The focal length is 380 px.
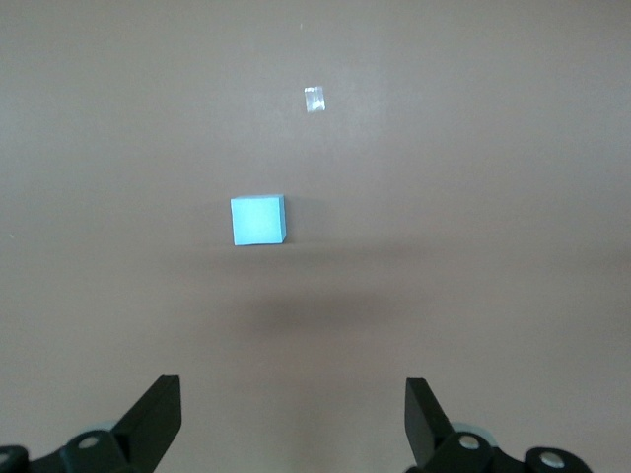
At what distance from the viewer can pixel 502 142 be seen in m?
0.54

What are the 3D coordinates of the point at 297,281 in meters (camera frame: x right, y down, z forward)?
(-0.032, 0.062, 0.582)

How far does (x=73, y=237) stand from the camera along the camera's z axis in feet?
1.86

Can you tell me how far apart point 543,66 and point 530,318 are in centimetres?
36.9

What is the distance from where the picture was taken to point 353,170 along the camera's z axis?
1.803 ft

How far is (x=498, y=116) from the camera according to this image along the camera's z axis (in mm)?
533

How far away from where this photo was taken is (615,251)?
1.881 feet

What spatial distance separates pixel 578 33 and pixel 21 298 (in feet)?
2.92

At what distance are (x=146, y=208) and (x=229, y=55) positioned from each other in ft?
0.81

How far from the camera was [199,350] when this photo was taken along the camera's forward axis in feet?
1.96

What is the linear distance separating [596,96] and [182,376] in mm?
737

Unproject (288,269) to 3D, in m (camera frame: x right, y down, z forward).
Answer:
(-0.046, 0.043, 0.578)

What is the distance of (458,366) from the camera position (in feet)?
1.97

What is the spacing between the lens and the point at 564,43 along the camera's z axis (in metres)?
0.51

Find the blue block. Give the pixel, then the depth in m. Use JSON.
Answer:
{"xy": [258, 220], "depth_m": 0.511}
